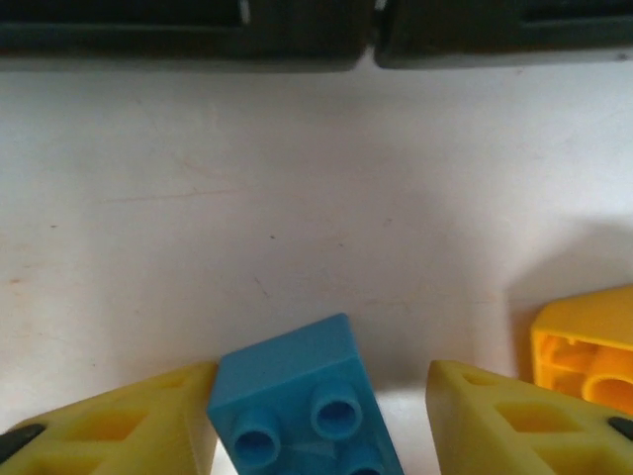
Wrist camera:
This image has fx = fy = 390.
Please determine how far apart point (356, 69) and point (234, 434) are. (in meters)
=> 0.074 m
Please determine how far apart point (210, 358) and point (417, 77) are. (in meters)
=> 0.078 m
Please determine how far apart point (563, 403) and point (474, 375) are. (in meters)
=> 0.017 m
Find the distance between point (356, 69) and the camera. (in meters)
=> 0.078 m
